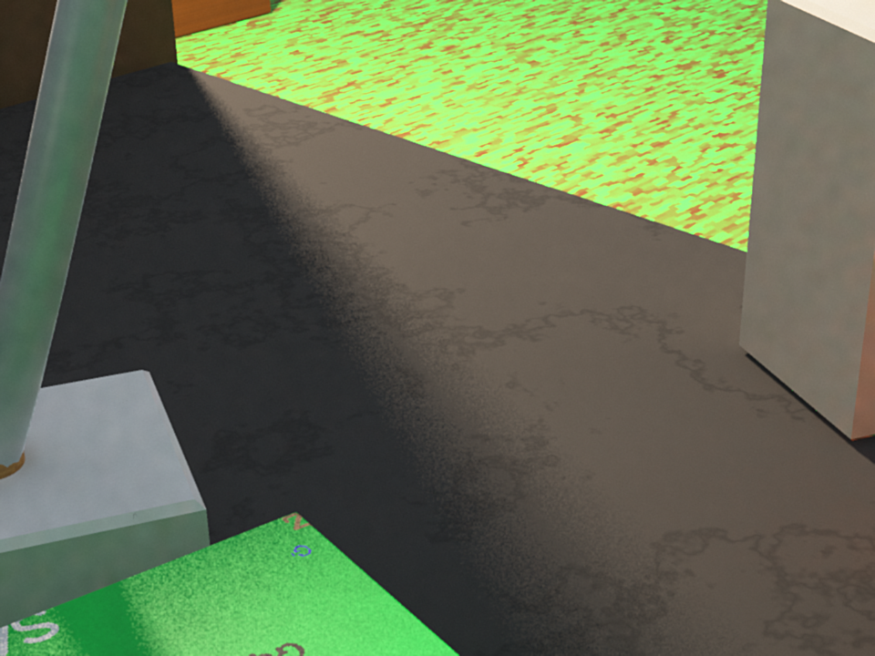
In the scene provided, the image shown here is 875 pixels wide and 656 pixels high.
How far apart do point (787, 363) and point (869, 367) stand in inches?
1.37

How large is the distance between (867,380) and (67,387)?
20.3 centimetres

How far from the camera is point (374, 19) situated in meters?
2.978

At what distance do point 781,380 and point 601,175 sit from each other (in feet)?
5.943

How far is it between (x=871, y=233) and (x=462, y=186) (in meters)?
0.219

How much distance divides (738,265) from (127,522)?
24.8 centimetres

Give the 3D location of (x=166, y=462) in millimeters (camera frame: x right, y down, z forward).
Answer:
(-62, 31, 345)

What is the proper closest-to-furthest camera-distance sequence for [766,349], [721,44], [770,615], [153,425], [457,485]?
[770,615] < [153,425] < [457,485] < [766,349] < [721,44]

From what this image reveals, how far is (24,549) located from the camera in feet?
1.050

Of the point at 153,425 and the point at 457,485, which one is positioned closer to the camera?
the point at 153,425

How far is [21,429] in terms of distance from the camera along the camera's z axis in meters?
0.336

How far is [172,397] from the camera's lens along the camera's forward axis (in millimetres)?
428

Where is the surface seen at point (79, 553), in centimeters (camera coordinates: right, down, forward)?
(-7.7, 4.8, 32.5)

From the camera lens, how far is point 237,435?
0.409 m

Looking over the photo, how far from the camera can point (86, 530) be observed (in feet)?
1.063

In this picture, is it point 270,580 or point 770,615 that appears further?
point 770,615

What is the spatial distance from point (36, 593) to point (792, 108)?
0.224 m

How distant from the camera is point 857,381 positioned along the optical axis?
1.280 feet

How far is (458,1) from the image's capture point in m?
3.087

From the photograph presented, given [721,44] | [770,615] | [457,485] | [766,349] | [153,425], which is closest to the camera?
[770,615]

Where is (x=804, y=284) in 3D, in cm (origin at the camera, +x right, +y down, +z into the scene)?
(9.8, -1.2, 40.6)

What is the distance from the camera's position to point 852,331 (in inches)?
15.28
